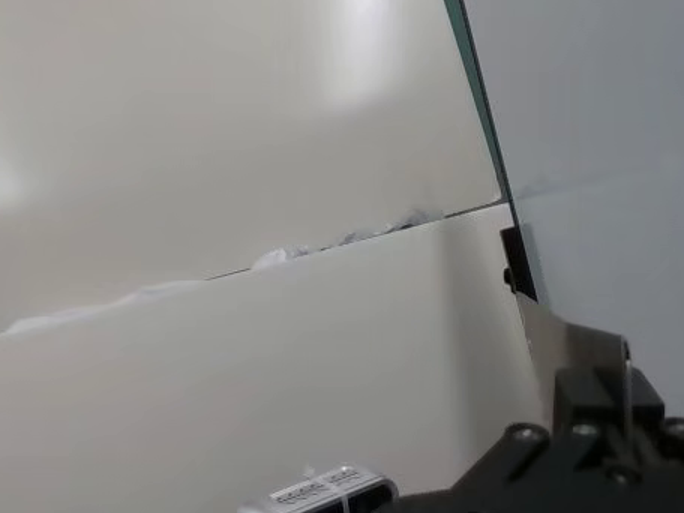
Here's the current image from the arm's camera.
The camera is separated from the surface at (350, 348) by 111 cm.
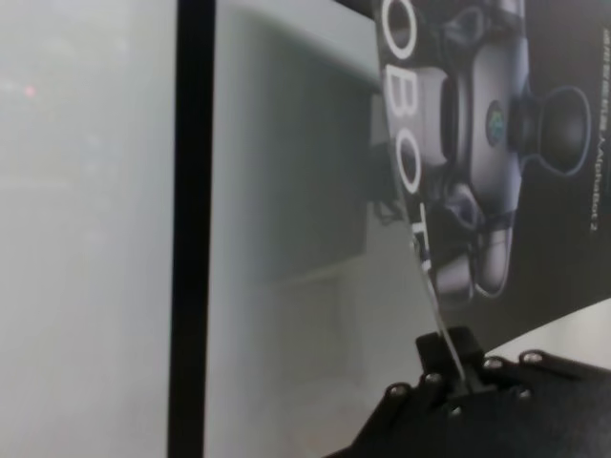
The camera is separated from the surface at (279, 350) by 22 cm.
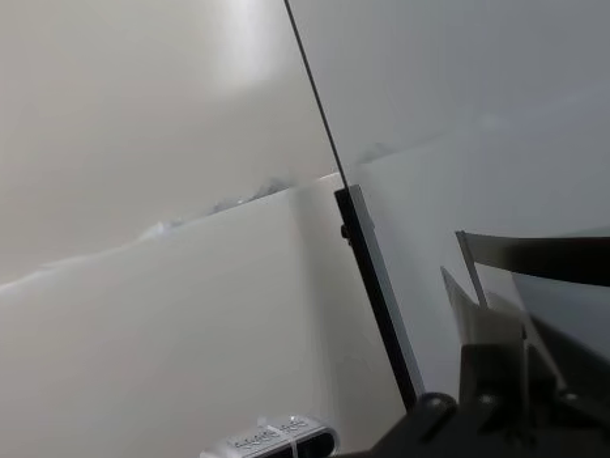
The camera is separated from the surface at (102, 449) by 108 cm.
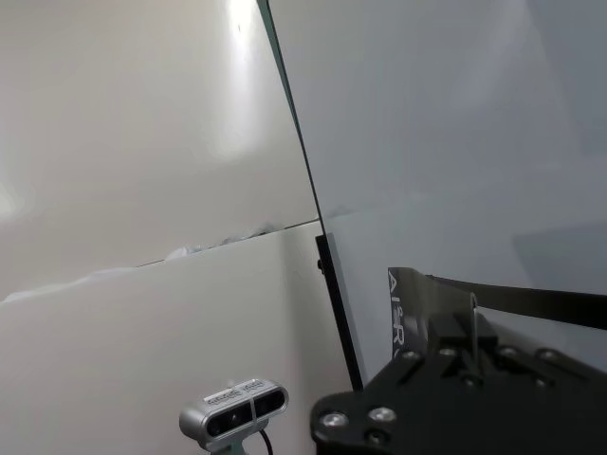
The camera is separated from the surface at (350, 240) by 78 cm.
